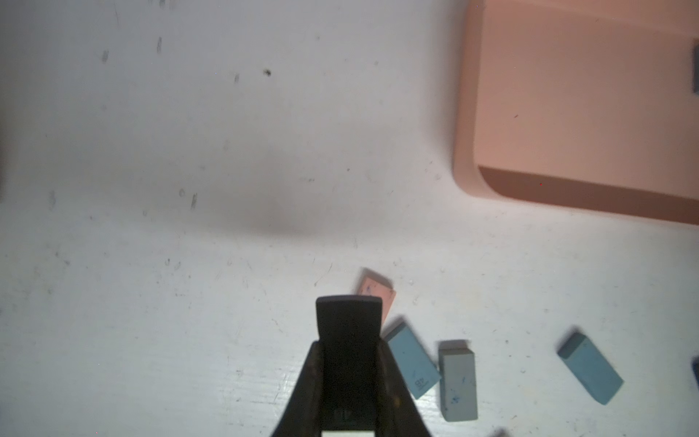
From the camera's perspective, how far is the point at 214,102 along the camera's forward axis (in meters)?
0.190

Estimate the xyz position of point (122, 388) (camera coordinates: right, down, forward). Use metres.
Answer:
(-0.157, 0.114, 0.171)

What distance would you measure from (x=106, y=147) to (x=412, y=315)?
258 millimetres

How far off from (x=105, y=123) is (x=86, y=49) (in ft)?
0.183

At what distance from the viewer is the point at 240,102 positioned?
7.54 inches

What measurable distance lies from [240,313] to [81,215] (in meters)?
0.131

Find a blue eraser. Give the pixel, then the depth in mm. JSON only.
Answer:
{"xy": [410, 359], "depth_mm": 178}

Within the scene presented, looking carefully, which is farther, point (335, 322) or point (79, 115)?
point (79, 115)

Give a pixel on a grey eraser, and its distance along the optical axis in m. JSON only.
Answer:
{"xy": [458, 380], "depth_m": 0.180}

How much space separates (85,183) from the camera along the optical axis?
0.585 ft

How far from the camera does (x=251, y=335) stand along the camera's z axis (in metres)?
0.180

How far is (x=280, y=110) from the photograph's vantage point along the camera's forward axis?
0.194 metres

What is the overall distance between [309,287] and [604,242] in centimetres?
24.7

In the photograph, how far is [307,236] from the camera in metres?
0.188

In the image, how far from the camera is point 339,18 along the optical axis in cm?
20.3

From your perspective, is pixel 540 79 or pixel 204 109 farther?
pixel 540 79

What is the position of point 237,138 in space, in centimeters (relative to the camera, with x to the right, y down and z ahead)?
(-8.5, -5.4, 18.9)

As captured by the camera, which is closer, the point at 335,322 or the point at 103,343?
the point at 335,322

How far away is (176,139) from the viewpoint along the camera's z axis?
0.186 m
